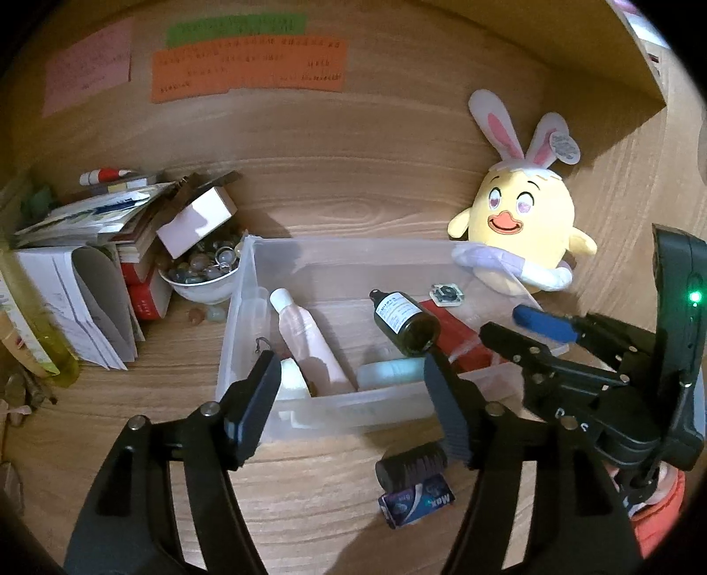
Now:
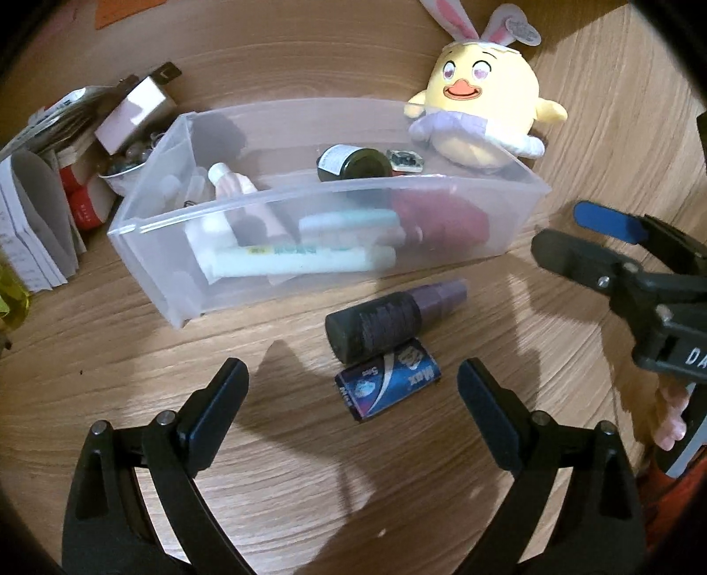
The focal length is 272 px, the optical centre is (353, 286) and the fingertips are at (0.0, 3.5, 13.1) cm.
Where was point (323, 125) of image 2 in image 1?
[376, 257]
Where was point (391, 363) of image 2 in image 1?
[420, 491]
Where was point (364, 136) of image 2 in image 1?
[413, 268]
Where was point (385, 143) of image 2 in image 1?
[431, 275]
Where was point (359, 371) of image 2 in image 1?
[397, 496]
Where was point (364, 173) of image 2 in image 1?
[418, 334]
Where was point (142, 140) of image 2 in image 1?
[205, 252]
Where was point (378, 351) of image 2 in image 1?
[413, 484]
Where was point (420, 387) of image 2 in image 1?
[439, 508]
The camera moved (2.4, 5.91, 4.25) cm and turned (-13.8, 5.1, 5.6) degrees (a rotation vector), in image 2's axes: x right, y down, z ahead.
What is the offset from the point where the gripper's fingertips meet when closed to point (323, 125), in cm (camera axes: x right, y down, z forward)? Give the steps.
Match in image 1: (376, 257)
Lens distortion: too large to triangulate
Depth by eye ≈ 21.9 cm
Right of the camera ≈ -2.8 cm
Down from the camera ≈ -14.8 cm
From the fingertips = (right, down, depth) − fingertips = (-2.8, -14.8, 21.9) − (0.0, 3.5, 13.1) = (-2.8, -18.3, 8.8) cm
Between the fingers? no
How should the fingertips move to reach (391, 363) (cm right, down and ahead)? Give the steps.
Match in image 1: (420, 491)
Lens distortion: too large to triangulate
Depth by eye ≈ 13.2 cm
Right of the camera ≈ 1.9 cm
Down from the camera ≈ 3.9 cm
From the fingertips = (right, down, depth) − fingertips = (1.9, 3.9, 13.2) − (0.0, 3.5, 13.1) = (1.9, 0.4, 0.1) cm
Between the fingers? yes
